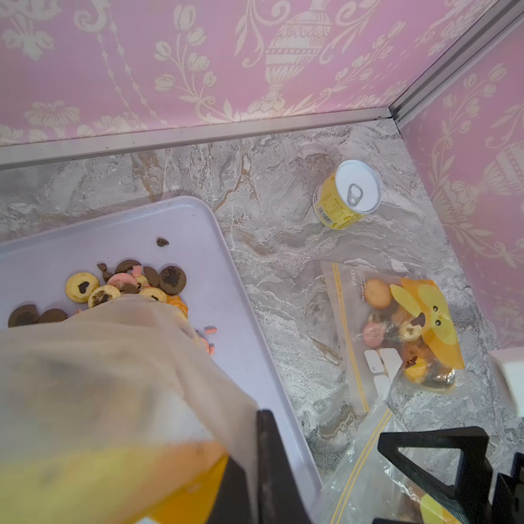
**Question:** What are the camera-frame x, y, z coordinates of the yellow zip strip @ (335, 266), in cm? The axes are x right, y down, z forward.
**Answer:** (11.1, 1.2, 41.8)

